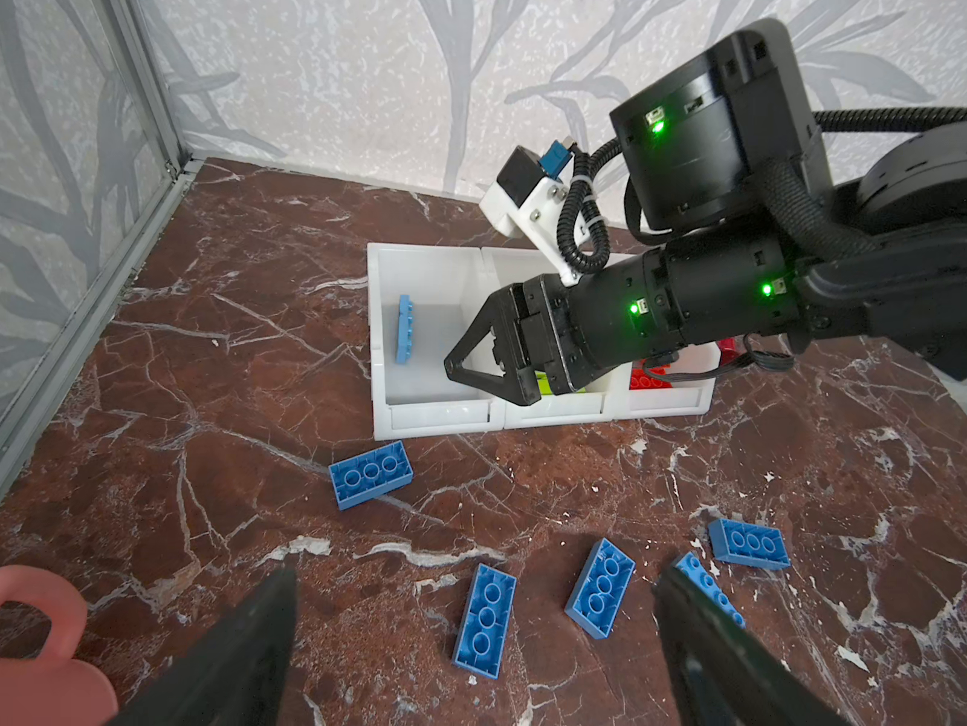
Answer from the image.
<question>If a robot used the blue studded plastic brick near 479,646's position as its estimate of where the pink cup is, which way would that estimate be off in the image, left or right?</question>
<answer>Right.</answer>
<question>In a depth image where larger numbers mean farther from the camera, which would have the larger value, the blue lego near 375,472 or the pink cup?</question>
<answer>The blue lego.</answer>
<question>Measuring horizontal pixel position from the image's left edge, is the blue lego near 375,472 farther from that edge than the pink cup?</question>
<answer>Yes.</answer>
<question>Suppose one were moved onto the camera's line of sight to the other, both keeping their distances. Which of the pink cup or the blue lego near 375,472 would do the blocking?</question>
<answer>The pink cup.</answer>
